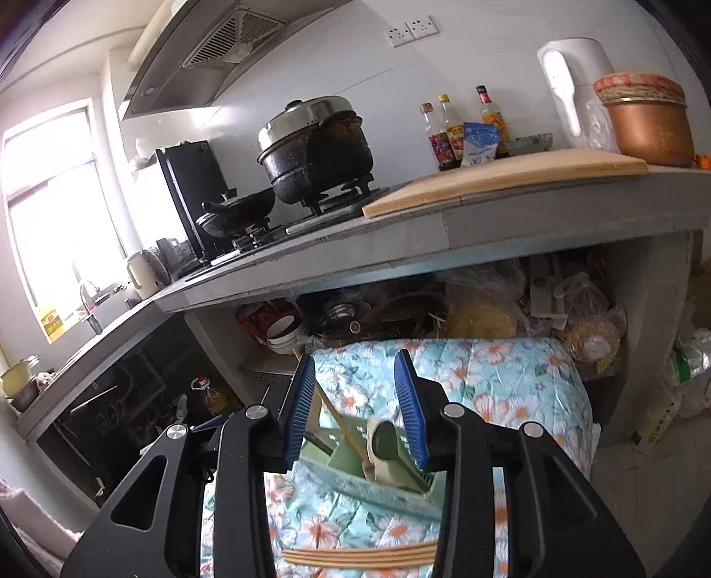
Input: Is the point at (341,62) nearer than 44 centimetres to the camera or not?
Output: no
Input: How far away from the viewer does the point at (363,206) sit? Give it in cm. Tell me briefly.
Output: It's about 57.3 centimetres away.
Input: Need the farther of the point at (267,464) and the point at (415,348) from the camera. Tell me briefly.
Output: The point at (415,348) is farther.
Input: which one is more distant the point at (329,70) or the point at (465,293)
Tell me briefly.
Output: I think the point at (329,70).
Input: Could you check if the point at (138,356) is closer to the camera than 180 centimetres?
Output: yes
